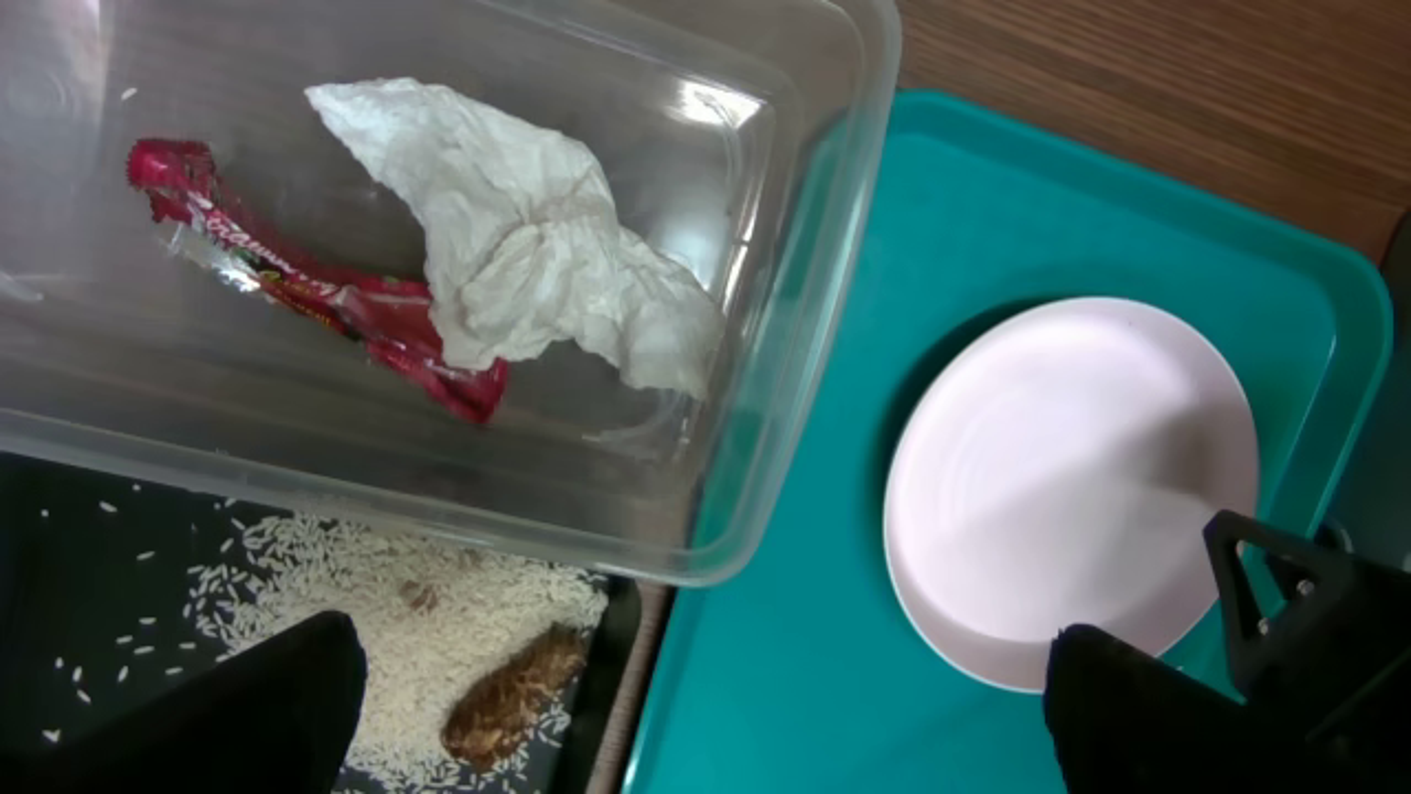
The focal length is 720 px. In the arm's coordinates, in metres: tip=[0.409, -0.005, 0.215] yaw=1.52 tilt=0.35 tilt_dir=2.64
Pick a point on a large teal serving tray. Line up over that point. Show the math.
Large teal serving tray: pixel (805, 702)
Spot straight below the gripper: (625, 405)
Error right in the picture ≈ 0.087 m
Error up in the picture ≈ -0.148 m
Picture right, in the arm's axes = (cos(yaw), sin(yaw)) = (cos(1.52), sin(1.52)) = (0.051, 0.999)
Picture up, in the arm's axes = (-sin(yaw), cos(yaw)) = (-0.999, 0.051)
Move = error right * picture right + error up * picture up = 0.087 * (0.051, 0.999) + (-0.148) * (-0.999, 0.051) = (0.152, 0.079) m
New position = tip + move = (0.409, -0.005) + (0.152, 0.079) = (0.561, 0.074) m
Distance to move = sqrt(0.152^2 + 0.079^2) = 0.171 m
Already lined up (within 0.02 m)? 0.171 >= 0.02, so no
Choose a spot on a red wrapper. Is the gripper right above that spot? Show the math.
Red wrapper: pixel (375, 307)
Spot straight below the gripper: (625, 405)
Error right in the picture ≈ -0.090 m
Error up in the picture ≈ 0.041 m
Picture right, in the arm's axes = (cos(yaw), sin(yaw)) = (cos(1.52), sin(1.52)) = (0.051, 0.999)
Picture up, in the arm's axes = (-sin(yaw), cos(yaw)) = (-0.999, 0.051)
Move = error right * picture right + error up * picture up = -0.090 * (0.051, 0.999) + 0.041 * (-0.999, 0.051) = (-0.046, -0.088) m
New position = tip + move = (0.409, -0.005) + (-0.046, -0.088) = (0.363, -0.093) m
Distance to move = sqrt((-0.046)^2 + (-0.088)^2) = 0.099 m
Lined up (within 0.02 m)? 0.099 >= 0.02, so no
